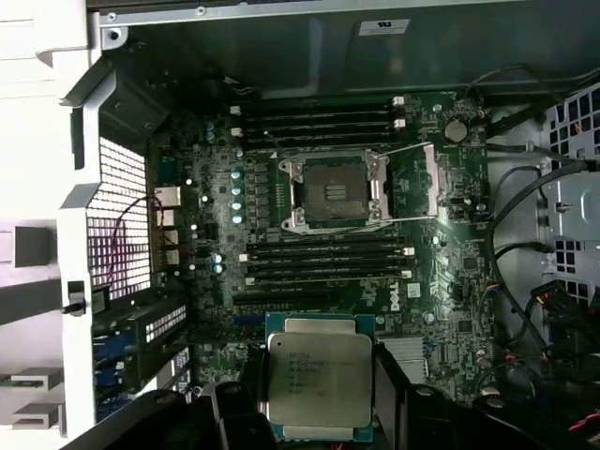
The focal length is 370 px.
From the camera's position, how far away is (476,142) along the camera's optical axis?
34.4cm

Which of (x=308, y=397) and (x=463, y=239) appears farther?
(x=463, y=239)

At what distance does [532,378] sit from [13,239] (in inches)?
19.09

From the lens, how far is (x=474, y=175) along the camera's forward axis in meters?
0.344

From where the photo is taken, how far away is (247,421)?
90 mm

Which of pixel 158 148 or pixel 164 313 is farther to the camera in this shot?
pixel 158 148

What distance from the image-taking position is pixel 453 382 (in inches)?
13.47

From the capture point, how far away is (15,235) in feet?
1.089

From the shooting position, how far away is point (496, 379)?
1.117 feet

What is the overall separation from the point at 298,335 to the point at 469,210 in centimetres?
25.7

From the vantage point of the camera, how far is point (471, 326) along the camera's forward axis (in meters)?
0.341

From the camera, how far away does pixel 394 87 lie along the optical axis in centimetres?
33.8

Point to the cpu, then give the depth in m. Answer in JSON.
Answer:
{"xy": [320, 379], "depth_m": 0.149}

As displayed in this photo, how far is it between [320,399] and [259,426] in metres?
0.067

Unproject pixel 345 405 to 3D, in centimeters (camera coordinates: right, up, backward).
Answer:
(1.9, -7.0, -14.9)

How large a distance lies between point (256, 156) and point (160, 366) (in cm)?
19.7

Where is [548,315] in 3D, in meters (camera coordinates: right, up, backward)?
(0.224, -0.074, -0.328)

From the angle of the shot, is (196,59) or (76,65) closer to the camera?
(76,65)
